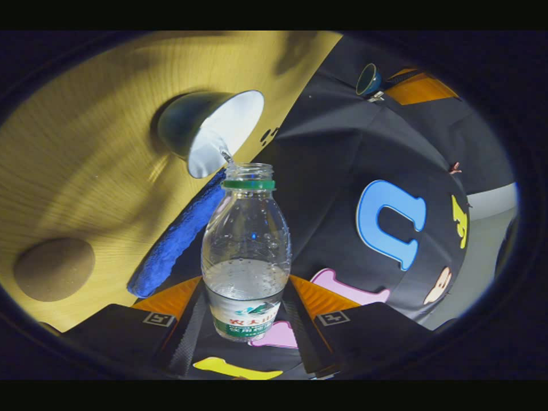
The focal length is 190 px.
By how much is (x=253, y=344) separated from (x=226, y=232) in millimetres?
470

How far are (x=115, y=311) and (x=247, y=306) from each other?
3.25 inches

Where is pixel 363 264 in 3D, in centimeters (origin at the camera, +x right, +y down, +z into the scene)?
(29.7, 20.1, 53.0)

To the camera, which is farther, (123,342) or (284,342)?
(284,342)

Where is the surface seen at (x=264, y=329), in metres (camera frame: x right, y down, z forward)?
(-0.003, 0.112, 0.121)

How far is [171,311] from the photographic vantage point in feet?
0.251

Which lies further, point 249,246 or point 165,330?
point 249,246

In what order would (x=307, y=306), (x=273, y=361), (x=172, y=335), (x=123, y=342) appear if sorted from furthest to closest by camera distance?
(x=273, y=361) → (x=307, y=306) → (x=172, y=335) → (x=123, y=342)

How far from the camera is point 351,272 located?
1.703 feet

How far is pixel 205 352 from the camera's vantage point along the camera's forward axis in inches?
13.20

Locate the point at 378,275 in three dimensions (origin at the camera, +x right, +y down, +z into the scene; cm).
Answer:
(35.6, 24.4, 51.0)

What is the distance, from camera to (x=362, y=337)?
55mm

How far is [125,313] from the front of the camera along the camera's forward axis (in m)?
0.054

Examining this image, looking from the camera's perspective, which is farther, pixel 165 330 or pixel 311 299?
pixel 311 299

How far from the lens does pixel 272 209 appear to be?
11.6cm

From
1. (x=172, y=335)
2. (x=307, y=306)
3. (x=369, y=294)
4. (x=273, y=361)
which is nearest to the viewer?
(x=172, y=335)

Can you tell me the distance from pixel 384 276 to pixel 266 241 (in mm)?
600

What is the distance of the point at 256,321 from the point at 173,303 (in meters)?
0.061

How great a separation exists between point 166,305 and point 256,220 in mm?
81

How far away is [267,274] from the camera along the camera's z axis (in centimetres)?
10.8

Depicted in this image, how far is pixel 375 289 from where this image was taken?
489mm

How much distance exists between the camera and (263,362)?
0.335 meters

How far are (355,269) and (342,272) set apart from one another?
45 millimetres
